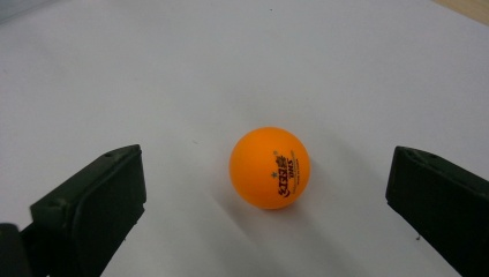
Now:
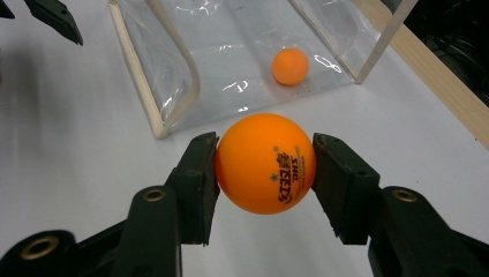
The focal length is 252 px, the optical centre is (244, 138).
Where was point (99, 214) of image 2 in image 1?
out of view
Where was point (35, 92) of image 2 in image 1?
out of view
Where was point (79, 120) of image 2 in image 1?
out of view
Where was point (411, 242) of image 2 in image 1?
on the gripper
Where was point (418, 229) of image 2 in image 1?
on the gripper
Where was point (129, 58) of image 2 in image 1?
out of view
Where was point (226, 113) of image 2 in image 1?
[20, 11]
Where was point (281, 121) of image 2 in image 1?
moved
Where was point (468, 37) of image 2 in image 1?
out of view
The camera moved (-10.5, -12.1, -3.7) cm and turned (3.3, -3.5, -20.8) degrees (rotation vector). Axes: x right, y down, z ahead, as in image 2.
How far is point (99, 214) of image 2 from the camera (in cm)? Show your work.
Same point in image 1: out of view, so can't triangulate
Estimated depth ≈ 19.5 cm
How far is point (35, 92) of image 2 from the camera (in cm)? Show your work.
Same point in image 1: out of view, so can't triangulate
Estimated depth ≈ 23.7 cm
